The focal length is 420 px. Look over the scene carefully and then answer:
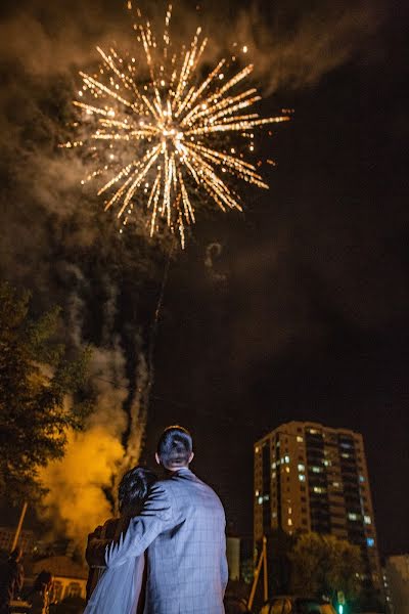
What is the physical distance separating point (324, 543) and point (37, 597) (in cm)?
4702

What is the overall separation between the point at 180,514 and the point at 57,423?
14072mm

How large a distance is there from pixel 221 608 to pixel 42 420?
13885 mm

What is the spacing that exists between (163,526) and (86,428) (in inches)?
601

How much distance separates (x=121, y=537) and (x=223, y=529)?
656 mm

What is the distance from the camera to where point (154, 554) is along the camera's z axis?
6.88 ft

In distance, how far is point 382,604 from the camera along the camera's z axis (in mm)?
51500

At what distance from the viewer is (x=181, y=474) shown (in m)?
2.36

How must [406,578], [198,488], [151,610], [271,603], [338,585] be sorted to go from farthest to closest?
[338,585], [406,578], [271,603], [198,488], [151,610]

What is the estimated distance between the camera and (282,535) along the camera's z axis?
49.2 m

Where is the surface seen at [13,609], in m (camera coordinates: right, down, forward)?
(-3.83, 6.06, 8.45)

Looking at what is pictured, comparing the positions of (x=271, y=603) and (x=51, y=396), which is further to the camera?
(x=51, y=396)

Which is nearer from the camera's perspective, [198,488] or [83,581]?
[198,488]

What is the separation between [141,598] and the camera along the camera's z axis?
237 cm

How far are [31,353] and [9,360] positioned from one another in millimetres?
1845

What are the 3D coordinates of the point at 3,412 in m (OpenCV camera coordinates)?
(-6.52, 3.43, 13.66)

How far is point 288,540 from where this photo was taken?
4859cm

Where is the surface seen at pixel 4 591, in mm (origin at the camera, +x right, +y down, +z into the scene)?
(-4025, 5733, 8477)

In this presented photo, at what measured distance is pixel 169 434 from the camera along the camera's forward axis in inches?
101

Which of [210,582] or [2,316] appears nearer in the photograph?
[210,582]

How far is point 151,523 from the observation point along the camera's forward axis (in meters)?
2.04

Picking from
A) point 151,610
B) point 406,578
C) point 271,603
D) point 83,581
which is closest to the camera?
point 151,610

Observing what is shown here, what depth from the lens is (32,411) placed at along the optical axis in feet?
47.0
